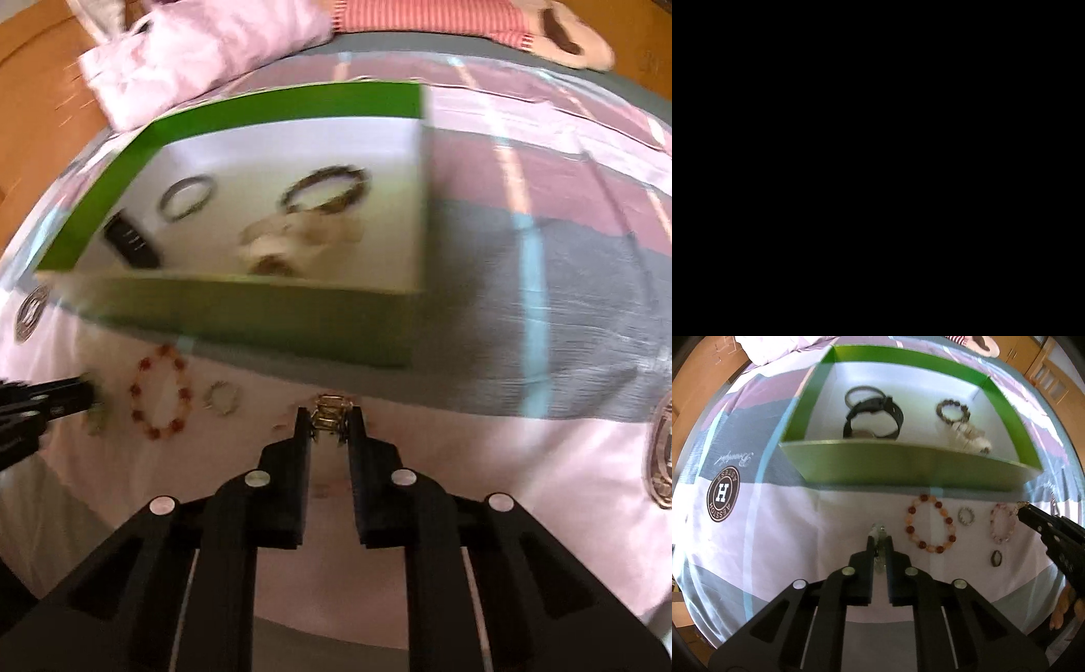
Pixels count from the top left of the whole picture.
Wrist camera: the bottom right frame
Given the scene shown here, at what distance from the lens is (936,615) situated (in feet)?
0.154

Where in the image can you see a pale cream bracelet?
[971, 437]

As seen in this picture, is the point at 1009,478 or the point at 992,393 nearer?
the point at 1009,478

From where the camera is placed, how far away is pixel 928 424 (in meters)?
0.199

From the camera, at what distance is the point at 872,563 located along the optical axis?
8.7 cm

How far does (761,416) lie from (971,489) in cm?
33.8

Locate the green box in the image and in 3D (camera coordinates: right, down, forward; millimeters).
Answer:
[904,465], at (21, -28, 124)

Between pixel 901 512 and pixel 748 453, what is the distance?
0.225 meters

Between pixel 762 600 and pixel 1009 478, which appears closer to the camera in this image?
pixel 762 600

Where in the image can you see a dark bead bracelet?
(952, 411)

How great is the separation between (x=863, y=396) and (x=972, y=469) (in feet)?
0.612

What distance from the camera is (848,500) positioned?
15.8 cm

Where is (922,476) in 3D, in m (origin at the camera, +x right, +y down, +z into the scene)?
(0.042, -0.022, 0.145)

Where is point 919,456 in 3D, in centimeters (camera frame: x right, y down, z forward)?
(3.0, -3.2, 11.0)

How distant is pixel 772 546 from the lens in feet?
0.445

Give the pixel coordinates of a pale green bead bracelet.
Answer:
(878, 532)

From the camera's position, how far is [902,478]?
14.9 centimetres

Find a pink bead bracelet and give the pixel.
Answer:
(1001, 524)

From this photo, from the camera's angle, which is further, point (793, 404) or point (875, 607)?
point (793, 404)

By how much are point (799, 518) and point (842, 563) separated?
2.49 inches

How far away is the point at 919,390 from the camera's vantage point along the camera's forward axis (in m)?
0.223

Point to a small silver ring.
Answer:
(966, 516)

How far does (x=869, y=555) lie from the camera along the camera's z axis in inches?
3.67
